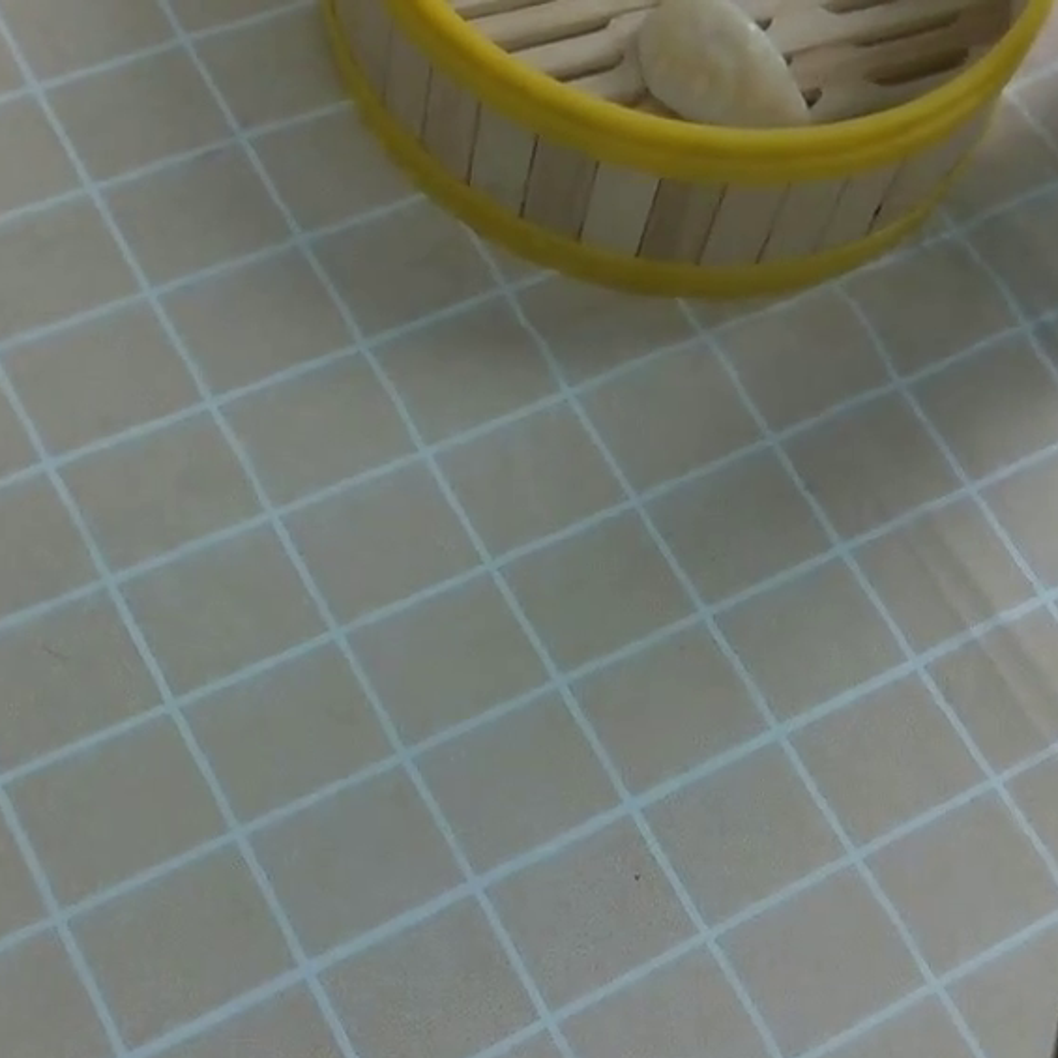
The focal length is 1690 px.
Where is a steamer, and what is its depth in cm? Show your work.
Pixel: (686, 169)
Opposite edges: (386, 148), (972, 148)
Apparent span = 972 - 386 = 586 px
Actual span ~ 17.8 cm
Distance from the camera = focal length * actual span / apparent span = 1690 * 17.8 / 586 = 51.3 cm
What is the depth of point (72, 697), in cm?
44.2
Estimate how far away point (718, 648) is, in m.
0.481
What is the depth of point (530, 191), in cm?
49.1
